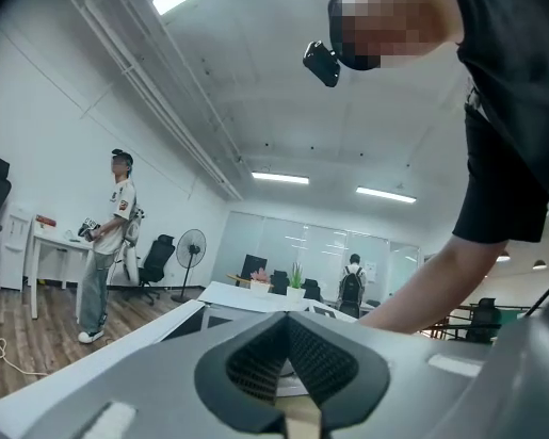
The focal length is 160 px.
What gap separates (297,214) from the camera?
4.281 meters

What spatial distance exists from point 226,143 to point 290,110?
160.8 centimetres

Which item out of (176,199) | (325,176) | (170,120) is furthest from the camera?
(325,176)

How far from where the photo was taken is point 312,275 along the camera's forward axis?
3.671 meters

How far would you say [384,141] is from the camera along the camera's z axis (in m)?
2.593

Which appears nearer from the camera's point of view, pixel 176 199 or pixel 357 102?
pixel 357 102

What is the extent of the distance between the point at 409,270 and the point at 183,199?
18.727 feet

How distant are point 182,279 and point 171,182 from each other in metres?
2.154

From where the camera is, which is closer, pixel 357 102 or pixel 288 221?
pixel 357 102

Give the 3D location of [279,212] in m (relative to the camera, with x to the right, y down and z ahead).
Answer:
(0.142, -0.192, 4.399)

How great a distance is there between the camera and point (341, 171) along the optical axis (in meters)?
3.702

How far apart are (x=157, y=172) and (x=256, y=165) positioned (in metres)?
2.527

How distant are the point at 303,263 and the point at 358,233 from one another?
5.365 ft

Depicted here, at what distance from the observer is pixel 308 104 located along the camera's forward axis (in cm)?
252.5

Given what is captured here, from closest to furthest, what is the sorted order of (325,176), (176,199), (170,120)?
1. (170,120)
2. (176,199)
3. (325,176)

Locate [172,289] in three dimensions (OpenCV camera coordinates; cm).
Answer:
(-229.3, 147.8, 307.7)

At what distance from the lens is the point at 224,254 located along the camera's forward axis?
14.125 ft

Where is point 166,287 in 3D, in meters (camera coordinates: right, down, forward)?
(-2.323, 1.375, 2.943)

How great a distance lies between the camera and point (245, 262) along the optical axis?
117.56 inches

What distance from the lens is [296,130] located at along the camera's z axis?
314.4 centimetres

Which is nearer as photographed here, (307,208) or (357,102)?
(357,102)

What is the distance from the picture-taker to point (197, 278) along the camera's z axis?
3.789m

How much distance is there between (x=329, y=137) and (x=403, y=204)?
2894 millimetres
